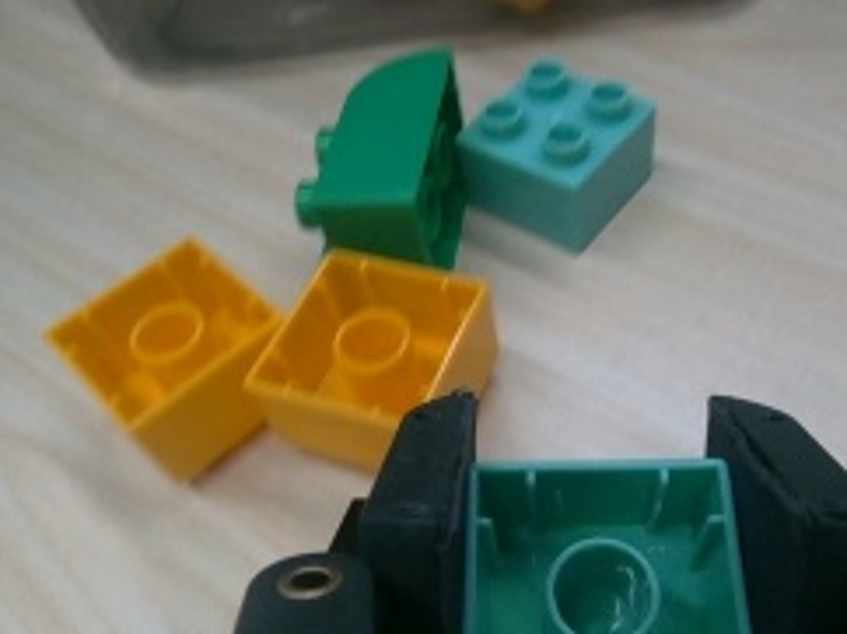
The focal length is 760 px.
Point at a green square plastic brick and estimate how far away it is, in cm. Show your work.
Pixel: (558, 141)
Edges: (481, 113), (640, 187)
Span in the image = √((640 − 481)² + (187 − 113)²) = 175 px
Actual span ≈ 3.9 cm
Distance from the camera = focal length × actual span / span in the image = 760 × 3.9 / 175 = 16.9 cm
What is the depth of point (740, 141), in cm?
18.3
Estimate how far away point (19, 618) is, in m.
0.13
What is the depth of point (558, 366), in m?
0.15
